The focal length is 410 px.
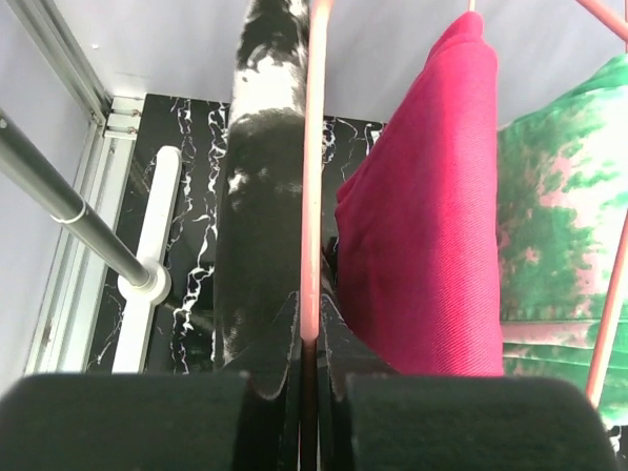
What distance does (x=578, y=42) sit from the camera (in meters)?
0.47

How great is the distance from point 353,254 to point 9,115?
0.40 metres

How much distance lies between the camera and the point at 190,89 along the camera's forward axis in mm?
601

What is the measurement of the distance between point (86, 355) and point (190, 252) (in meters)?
0.17

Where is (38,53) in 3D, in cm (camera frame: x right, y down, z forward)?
(-31.8, -21.1, 47.7)

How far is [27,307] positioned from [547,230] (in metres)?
0.57

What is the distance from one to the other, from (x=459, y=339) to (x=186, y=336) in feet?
1.29

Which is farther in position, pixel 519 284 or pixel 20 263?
pixel 20 263

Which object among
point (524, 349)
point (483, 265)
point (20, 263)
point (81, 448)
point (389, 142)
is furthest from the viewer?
point (20, 263)

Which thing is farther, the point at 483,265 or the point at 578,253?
the point at 578,253

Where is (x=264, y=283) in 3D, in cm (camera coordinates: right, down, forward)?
(-2.2, 2.1, 18.0)

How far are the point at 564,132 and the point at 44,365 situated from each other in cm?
59.6

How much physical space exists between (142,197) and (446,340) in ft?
1.57

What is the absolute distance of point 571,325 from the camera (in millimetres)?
252

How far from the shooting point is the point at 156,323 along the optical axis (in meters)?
0.51

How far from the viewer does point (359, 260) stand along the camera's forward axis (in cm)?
34.4

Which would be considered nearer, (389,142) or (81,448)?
(81,448)

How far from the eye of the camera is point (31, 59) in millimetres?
465

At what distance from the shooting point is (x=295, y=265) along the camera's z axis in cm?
18.4

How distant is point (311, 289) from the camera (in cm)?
11.4

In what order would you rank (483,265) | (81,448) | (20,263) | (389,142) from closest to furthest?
(81,448) → (483,265) → (389,142) → (20,263)

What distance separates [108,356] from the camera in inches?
19.37

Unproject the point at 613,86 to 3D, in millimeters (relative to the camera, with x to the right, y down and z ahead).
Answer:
(201, -100, 272)
